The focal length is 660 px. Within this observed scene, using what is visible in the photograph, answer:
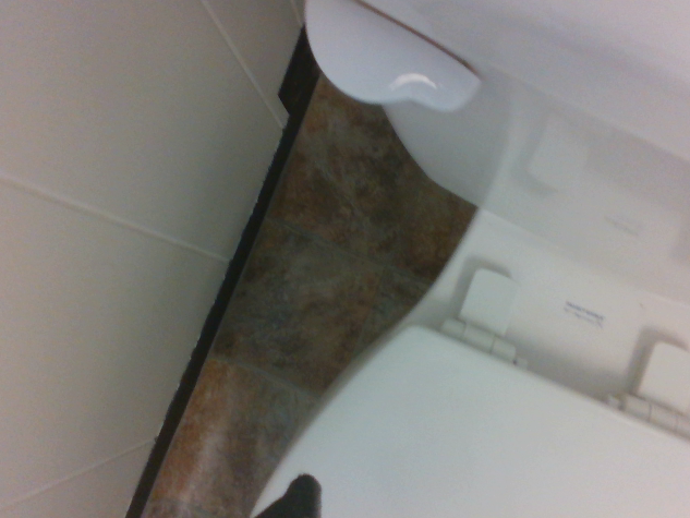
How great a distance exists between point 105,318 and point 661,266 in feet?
1.385

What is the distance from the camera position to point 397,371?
1.567ft

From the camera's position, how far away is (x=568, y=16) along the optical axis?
0.615 ft

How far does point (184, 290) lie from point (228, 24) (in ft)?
0.928

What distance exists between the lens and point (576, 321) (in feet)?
1.700

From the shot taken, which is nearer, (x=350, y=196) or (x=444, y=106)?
(x=444, y=106)

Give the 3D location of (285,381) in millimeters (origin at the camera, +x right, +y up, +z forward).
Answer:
(-82, -167, 904)

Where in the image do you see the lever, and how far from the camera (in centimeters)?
(395, 62), 24.8 centimeters

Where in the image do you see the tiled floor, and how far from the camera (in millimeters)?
(337,250), 924 millimeters

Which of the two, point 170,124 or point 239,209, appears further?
point 239,209

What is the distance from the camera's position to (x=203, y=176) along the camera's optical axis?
643 mm

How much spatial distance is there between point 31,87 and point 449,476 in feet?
1.170

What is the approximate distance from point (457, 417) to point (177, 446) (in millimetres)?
547

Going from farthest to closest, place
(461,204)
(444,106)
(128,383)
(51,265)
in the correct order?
(461,204), (128,383), (51,265), (444,106)

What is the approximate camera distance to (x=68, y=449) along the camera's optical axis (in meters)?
0.584

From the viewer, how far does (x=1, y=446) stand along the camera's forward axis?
1.554ft

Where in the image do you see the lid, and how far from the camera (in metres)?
(488,445), 0.460 metres

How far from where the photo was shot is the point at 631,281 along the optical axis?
1.647 ft

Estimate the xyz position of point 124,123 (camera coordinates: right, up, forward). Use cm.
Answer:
(-15.6, 9.6, 47.2)

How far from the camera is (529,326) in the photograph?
0.518 metres
